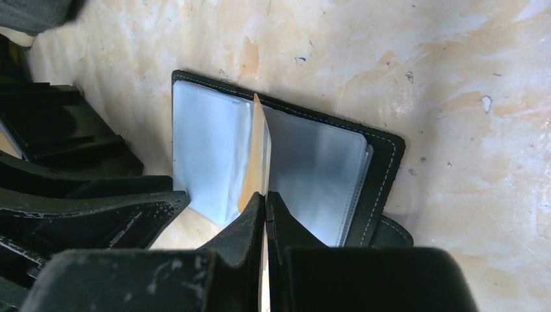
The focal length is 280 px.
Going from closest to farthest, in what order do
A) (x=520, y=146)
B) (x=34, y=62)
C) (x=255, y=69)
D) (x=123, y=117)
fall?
(x=520, y=146)
(x=255, y=69)
(x=123, y=117)
(x=34, y=62)

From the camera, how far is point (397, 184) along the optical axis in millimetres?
133

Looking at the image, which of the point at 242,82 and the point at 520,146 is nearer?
the point at 520,146

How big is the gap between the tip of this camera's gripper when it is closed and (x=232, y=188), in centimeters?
4.6

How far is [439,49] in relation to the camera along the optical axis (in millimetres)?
111

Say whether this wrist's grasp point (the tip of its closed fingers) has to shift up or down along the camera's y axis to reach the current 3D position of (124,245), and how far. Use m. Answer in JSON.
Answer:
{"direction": "down", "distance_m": 0.038}

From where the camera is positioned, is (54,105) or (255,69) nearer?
(255,69)

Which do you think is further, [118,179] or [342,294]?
[118,179]

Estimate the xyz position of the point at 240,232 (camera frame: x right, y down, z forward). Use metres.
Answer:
(-0.011, 0.024, 0.090)

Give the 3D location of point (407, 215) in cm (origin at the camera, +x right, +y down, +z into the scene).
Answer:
(6.3, 2.8, 13.4)

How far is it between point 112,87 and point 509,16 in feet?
0.94

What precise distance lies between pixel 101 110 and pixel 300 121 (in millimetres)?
237

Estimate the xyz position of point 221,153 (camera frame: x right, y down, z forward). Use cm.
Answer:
(-3.6, -0.3, 18.5)

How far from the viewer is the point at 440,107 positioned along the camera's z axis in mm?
116

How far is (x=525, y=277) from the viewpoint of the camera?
4.45 inches

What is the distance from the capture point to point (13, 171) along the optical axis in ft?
0.55

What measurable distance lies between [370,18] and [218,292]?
0.13 meters

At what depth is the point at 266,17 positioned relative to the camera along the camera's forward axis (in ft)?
0.50

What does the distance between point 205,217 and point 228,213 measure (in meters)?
0.03

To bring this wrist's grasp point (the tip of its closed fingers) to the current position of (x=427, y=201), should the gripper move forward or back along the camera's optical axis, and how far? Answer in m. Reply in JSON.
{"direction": "back", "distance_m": 0.021}

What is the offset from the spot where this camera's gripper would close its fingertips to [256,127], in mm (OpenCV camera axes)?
(-6, -37, 7)

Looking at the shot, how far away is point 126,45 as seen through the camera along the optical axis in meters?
0.23

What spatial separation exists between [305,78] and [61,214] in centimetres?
15.1

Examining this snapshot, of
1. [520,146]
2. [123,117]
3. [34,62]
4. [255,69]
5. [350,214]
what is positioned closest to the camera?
[520,146]

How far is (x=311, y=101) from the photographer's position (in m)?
0.15

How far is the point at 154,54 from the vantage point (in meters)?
0.21

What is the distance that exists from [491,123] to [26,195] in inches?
8.79
